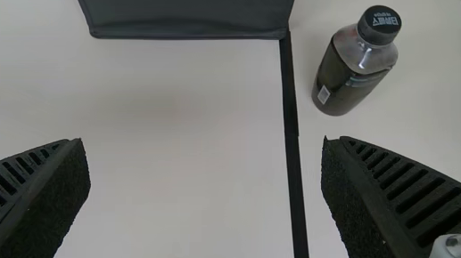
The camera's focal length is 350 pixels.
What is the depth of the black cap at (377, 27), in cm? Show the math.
True span: about 4.2 cm
Edge pixels: (368, 43), (390, 8)
Apparent span = sqrt((390 - 368)^2 + (43 - 8)^2) = 41 px
Distance = focal length * true span / apparent span = 350 * 4.2 / 41 = 35.9 cm
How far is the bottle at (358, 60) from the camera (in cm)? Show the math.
True span: about 7.2 cm
Edge pixels: (333, 38), (380, 80)
Apparent span = sqrt((380 - 333)^2 + (80 - 38)^2) = 63 px
Distance = focal length * true span / apparent span = 350 * 7.2 / 63 = 40.0 cm
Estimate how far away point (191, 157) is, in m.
0.453
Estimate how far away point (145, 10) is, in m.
0.478
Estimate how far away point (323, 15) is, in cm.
56.5
